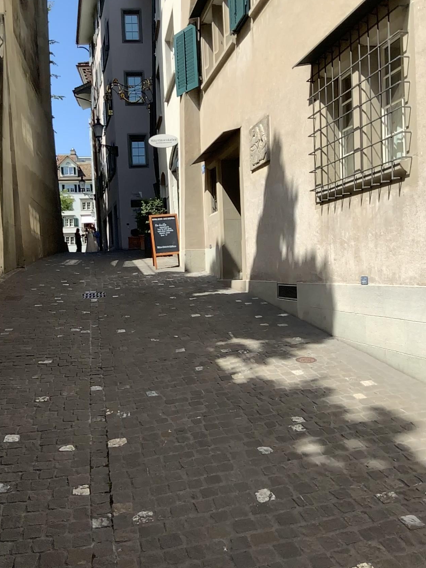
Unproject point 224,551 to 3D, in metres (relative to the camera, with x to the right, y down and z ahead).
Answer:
(0.05, 1.13, 2.27)

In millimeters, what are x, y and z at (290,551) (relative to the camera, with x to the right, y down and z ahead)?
(327, 1122, 2250)

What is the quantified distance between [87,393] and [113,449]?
99 centimetres

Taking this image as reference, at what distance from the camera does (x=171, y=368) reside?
4731 millimetres

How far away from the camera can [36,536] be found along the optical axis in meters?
2.40

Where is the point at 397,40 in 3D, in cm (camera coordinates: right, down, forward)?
(151, -200, 451)

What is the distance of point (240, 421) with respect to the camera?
357cm

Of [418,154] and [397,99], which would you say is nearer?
[418,154]

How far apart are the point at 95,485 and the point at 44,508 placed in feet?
0.98

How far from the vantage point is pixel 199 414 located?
373cm

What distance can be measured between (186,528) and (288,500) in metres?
0.53

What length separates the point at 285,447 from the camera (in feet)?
10.4

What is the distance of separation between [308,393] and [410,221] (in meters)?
1.56

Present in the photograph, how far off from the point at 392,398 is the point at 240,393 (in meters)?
1.09

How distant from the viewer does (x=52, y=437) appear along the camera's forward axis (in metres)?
3.40

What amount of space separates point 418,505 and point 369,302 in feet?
8.22

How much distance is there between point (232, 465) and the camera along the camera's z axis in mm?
3004

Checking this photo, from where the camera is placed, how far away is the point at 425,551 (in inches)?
87.4

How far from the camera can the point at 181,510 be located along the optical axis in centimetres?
258
